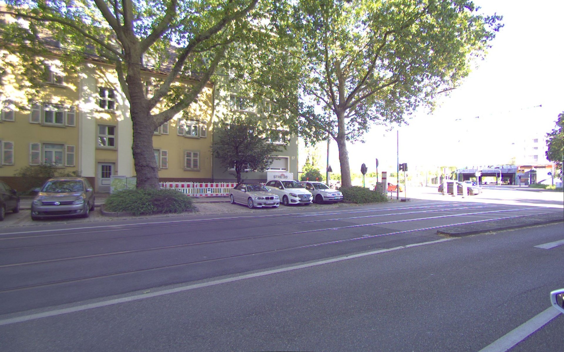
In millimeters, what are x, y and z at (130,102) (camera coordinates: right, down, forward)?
(-7432, -3515, 13972)

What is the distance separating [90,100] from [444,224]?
25302mm

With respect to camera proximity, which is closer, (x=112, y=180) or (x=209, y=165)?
(x=112, y=180)

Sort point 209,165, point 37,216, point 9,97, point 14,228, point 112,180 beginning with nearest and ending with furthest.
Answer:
point 14,228 < point 37,216 < point 112,180 < point 9,97 < point 209,165

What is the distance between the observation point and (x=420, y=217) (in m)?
10.9

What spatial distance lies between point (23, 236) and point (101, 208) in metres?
5.61

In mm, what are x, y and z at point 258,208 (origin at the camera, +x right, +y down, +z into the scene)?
(-1379, 1555, 15422)

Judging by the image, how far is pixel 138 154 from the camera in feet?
45.8

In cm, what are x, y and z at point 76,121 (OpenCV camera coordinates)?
(-1598, -422, 2224)

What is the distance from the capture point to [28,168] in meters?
19.0

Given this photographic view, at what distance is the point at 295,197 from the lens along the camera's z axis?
1740 cm

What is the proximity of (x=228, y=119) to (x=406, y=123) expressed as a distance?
617 inches

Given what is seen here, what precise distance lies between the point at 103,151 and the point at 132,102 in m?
11.7

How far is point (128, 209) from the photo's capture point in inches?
486

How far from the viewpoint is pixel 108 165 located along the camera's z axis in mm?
23459

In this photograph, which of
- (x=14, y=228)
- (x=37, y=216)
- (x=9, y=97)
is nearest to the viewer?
(x=14, y=228)

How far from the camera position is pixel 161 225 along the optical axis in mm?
8506

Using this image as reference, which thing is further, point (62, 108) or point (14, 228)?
point (62, 108)

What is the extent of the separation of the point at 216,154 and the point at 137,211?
44.6 feet

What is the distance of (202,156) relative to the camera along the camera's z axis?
90.5 feet

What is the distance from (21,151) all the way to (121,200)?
1431 cm

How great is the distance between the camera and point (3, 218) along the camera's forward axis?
10.7 meters

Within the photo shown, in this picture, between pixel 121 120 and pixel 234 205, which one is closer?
pixel 234 205
